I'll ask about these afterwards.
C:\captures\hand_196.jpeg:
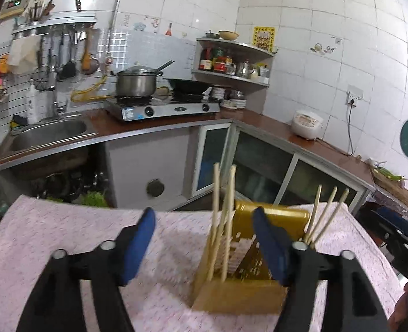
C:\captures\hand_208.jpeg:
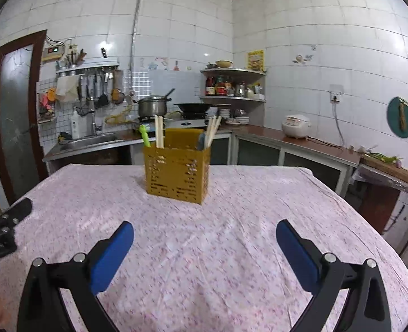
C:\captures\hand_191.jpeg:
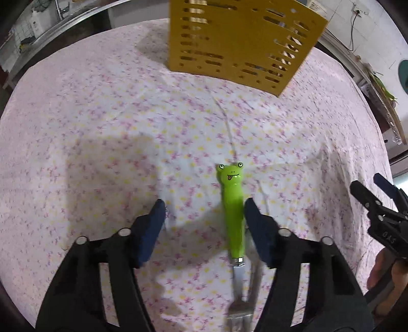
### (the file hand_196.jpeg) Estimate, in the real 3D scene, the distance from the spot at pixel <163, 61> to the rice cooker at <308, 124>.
122.7 cm.

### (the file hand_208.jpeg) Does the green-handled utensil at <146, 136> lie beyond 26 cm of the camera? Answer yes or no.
Yes.

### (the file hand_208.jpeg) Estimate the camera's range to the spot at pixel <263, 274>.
22.0 cm.

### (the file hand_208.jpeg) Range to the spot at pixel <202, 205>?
40.7 cm.

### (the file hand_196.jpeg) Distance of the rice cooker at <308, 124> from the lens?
109.5 cm.

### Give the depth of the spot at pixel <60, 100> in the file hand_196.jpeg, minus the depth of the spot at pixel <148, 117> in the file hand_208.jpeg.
-48.4 cm.

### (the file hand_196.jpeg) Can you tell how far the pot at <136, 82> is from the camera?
84.9 cm.

